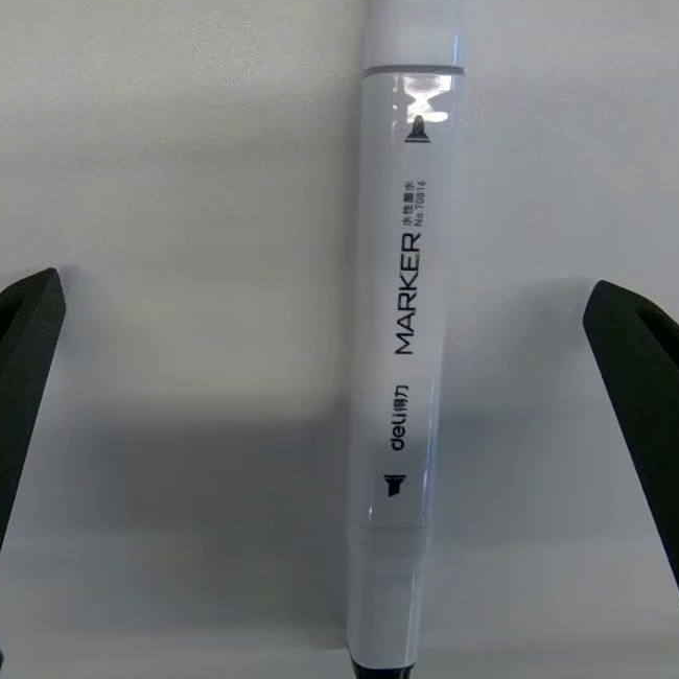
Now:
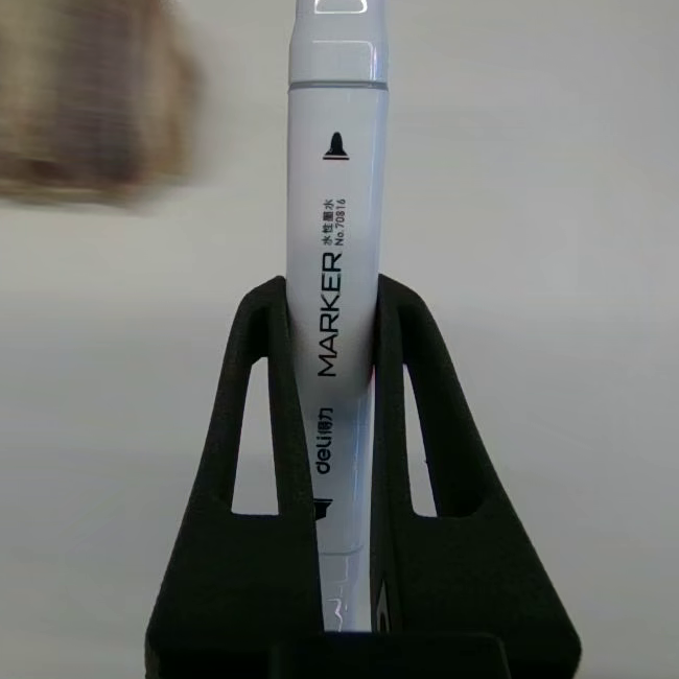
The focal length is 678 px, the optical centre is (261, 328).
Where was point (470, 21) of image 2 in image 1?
out of view
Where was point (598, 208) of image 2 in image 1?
[597, 2]
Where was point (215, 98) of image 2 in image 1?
out of view
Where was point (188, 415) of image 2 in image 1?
out of view
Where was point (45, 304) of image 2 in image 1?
out of view
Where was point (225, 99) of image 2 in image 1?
out of view
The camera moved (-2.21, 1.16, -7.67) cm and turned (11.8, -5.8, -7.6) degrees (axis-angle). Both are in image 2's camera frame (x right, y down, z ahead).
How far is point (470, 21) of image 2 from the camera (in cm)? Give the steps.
Match in image 1: out of view, so can't triangulate
Depth ≈ 20.2 cm
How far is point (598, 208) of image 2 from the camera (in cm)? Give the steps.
Match in image 1: (597, 2)
Lens distortion: small
With the camera's turn undone = (597, 2) rotated by (-11.8, 5.8, 7.6) degrees = (692, 196)
Parallax in x = 692 − 598 = 94 px
Pixels from centre = 692 − 261 = 431 px
Depth = (focal length × move right − pixels from centre × move ahead) / parallax = (678 × (-2.21) − 431 × (-7.67)) / 94 = (-1498.38 − (-3305.77)) / 94 = 1807.39 / 94 = 19.2 cm
